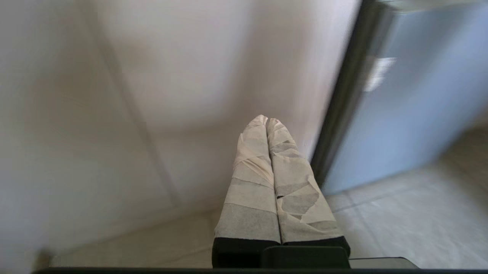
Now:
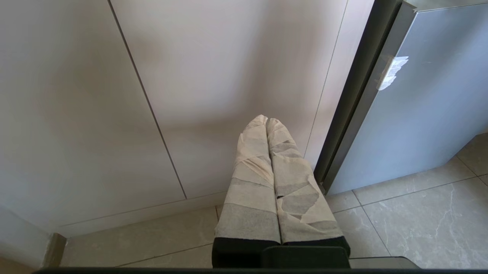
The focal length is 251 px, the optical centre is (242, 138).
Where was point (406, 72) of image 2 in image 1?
[394, 72]
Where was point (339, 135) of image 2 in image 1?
[330, 136]
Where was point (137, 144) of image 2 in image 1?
[126, 151]
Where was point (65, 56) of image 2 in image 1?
[47, 63]
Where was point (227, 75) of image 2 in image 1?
[216, 79]
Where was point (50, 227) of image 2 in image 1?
[36, 240]
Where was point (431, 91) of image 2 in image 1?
[417, 90]
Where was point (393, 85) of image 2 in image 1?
[381, 85]
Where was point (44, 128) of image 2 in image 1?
[27, 138]
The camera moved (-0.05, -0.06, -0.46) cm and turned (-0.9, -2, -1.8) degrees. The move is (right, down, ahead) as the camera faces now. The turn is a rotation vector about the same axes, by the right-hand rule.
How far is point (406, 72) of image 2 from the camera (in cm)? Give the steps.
In image 1: (394, 72)
Lens distortion: small
Without the rotation = (394, 72) rotated by (0.9, 2, 1.8) degrees = (409, 71)
Shift in x = 409 - 406 = 3 px, too small to triangulate
Estimated depth ≈ 58.9 cm
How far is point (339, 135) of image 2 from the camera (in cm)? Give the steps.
In image 1: (330, 136)
Lens distortion: small
Without the rotation = (330, 136) rotated by (0.9, 2, 1.8) degrees = (340, 135)
Shift in x = 340 - 339 = 1 px, too small to triangulate
Estimated depth ≈ 82.1 cm
